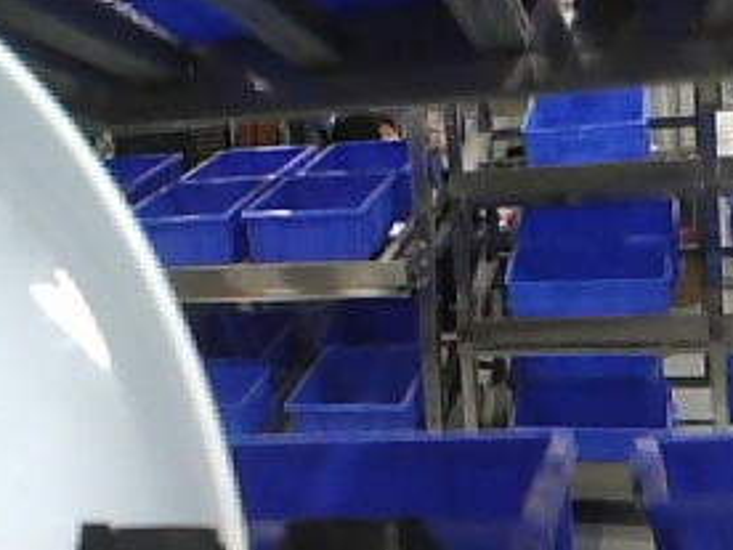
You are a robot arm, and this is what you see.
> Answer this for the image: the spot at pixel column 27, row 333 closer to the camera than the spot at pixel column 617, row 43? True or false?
true
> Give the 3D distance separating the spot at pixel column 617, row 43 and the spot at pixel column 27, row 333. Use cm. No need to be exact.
92
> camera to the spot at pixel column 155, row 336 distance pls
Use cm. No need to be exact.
14
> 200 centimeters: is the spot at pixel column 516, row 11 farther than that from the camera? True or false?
false
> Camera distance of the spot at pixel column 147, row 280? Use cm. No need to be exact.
14
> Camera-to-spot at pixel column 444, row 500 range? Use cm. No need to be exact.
111
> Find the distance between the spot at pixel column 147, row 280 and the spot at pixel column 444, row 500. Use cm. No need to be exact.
100
